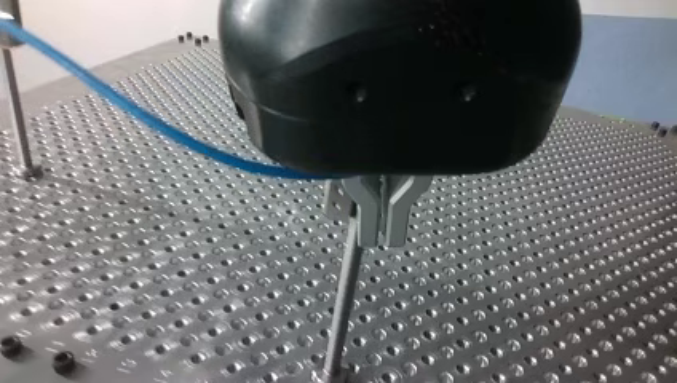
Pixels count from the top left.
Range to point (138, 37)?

1.387 metres

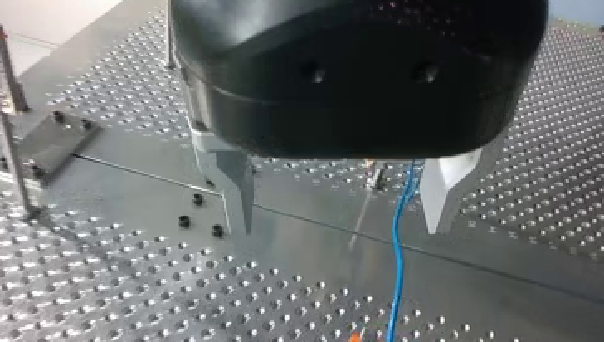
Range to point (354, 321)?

0.388 metres

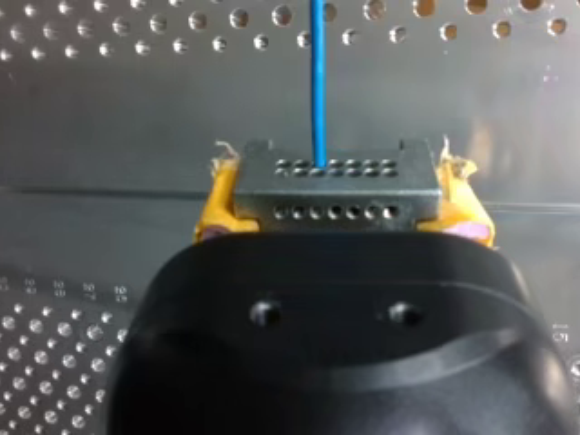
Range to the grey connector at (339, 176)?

0.127 metres

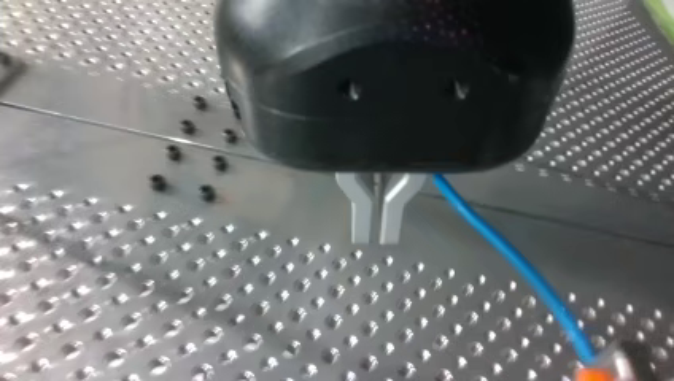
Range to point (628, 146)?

0.453 metres

